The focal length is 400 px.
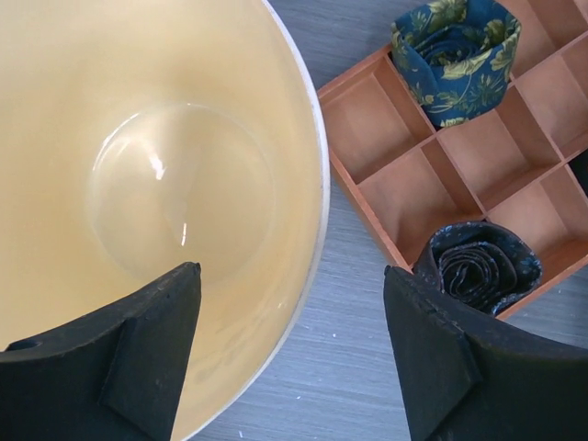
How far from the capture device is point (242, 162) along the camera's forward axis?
379 mm

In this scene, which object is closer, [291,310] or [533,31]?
[291,310]

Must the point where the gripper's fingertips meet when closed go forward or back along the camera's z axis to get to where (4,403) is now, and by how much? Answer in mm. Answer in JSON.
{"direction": "back", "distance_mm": 96}

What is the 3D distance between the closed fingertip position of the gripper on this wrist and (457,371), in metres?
0.078

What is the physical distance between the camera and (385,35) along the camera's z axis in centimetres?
38.8

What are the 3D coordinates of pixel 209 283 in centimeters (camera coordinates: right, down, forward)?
(-8.1, 6.1, 38.2)

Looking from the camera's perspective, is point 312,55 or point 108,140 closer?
point 108,140

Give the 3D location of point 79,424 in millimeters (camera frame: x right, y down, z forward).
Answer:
(-37, 35, 68)

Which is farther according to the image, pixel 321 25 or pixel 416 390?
pixel 321 25

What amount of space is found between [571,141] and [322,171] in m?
0.353

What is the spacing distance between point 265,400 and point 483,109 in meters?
0.341

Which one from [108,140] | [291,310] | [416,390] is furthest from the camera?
[108,140]

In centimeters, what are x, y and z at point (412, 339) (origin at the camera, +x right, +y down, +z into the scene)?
(3.4, 3.4, 11.3)

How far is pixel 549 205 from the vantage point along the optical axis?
15.46 inches

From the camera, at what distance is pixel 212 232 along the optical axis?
1.257 feet

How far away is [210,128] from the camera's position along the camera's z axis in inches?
14.81

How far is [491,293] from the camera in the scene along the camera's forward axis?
13.69 inches

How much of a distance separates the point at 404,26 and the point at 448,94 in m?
0.068

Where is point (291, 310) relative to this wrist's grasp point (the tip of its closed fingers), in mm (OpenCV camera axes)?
(0, 18, 12)

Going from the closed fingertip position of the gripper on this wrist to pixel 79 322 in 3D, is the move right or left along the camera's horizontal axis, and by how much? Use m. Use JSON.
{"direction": "left", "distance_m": 0.046}

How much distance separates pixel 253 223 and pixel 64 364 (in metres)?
0.320

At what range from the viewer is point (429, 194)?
391 millimetres

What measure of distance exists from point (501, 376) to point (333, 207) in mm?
333

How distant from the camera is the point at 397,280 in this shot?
0.128 metres

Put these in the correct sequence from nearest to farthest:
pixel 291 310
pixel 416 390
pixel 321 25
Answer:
pixel 416 390, pixel 291 310, pixel 321 25

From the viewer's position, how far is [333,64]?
1.276 ft

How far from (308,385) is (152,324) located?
33.5 centimetres
